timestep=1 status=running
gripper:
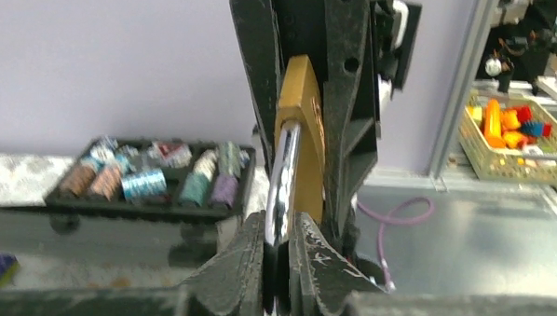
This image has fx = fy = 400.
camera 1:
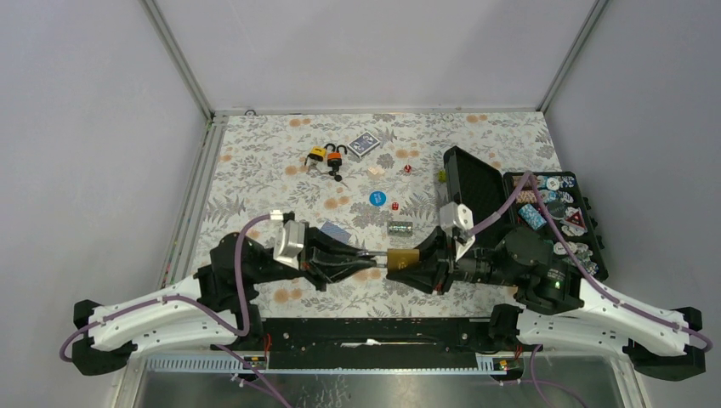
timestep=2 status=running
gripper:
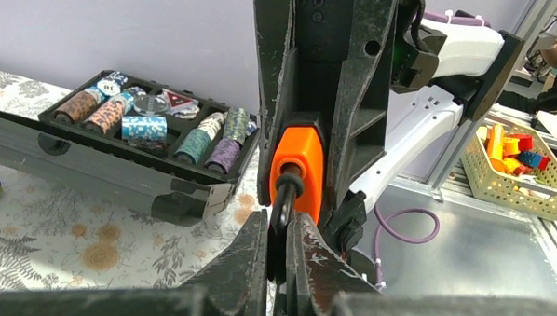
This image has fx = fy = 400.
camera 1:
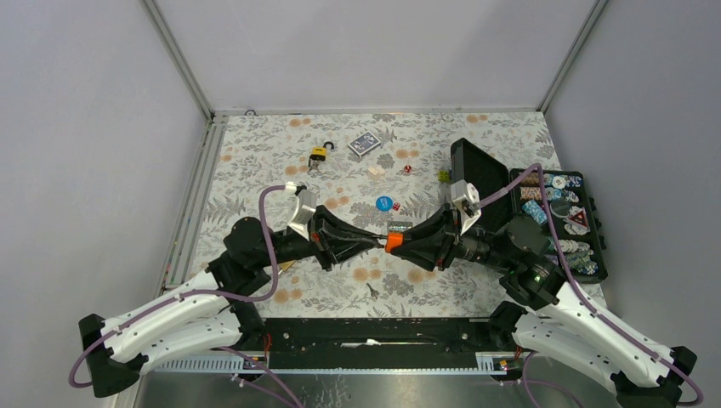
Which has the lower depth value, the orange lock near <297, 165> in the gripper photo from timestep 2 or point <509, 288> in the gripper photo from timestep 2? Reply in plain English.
I'd say the orange lock near <297, 165> in the gripper photo from timestep 2.
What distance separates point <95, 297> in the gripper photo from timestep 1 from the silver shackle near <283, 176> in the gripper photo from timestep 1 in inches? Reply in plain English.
I'd say 4.0in.
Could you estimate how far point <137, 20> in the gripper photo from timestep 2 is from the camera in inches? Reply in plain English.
Roughly 29.6in.
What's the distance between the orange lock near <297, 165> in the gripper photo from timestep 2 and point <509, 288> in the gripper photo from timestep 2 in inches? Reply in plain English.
Close to 26.1in.
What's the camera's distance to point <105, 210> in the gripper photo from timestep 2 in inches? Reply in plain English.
23.0in from the camera.
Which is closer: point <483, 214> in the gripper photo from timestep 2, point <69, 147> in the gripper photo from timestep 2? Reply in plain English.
Point <69, 147> in the gripper photo from timestep 2, I think.
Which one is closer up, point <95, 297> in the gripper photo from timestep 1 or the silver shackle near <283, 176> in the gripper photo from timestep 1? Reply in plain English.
The closer one is point <95, 297> in the gripper photo from timestep 1.
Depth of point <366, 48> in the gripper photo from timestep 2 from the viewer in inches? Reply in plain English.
About 7.7in.
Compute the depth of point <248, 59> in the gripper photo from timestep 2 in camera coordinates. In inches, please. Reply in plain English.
The camera is 30.4in from point <248, 59> in the gripper photo from timestep 2.
